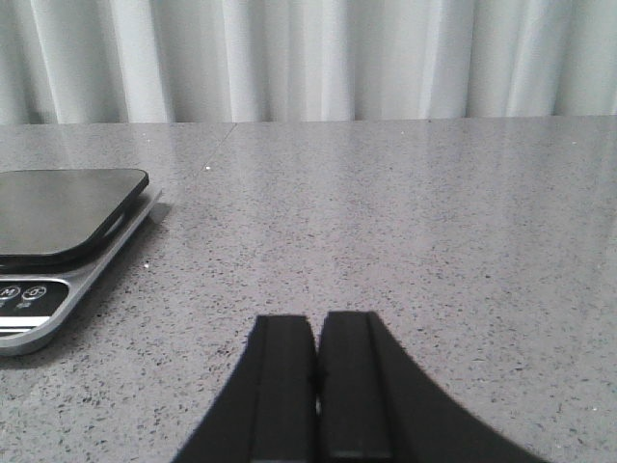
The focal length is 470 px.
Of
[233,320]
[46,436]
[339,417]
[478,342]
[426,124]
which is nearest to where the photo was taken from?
[339,417]

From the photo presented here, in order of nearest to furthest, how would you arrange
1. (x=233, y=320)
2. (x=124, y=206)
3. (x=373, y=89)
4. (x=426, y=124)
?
(x=233, y=320), (x=124, y=206), (x=426, y=124), (x=373, y=89)

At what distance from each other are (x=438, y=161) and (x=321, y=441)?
46.6 centimetres

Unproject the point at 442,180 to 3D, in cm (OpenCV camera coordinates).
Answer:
(13.0, -3.8, 45.4)

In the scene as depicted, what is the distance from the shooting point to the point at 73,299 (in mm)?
257

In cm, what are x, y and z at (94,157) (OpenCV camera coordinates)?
(-24.4, -7.2, 55.3)

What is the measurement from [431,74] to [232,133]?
0.28 metres

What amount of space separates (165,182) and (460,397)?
1.148ft

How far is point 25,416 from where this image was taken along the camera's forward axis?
0.694 feet

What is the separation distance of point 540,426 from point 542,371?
0.03m

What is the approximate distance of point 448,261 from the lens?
12.58 inches

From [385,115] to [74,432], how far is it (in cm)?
59.5

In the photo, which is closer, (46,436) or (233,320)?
(46,436)

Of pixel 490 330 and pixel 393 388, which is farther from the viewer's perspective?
pixel 490 330

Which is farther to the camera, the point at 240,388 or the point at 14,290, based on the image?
the point at 14,290

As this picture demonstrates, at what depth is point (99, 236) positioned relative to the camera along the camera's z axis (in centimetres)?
29.6

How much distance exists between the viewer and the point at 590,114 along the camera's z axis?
2.215 ft

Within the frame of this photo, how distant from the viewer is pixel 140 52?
2.160 ft

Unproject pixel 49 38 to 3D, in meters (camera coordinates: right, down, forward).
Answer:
(-0.351, -0.249, 0.656)

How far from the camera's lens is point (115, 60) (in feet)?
2.27

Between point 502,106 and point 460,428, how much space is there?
69.6 centimetres

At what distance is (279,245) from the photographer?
34.8 cm

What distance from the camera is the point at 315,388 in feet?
0.28
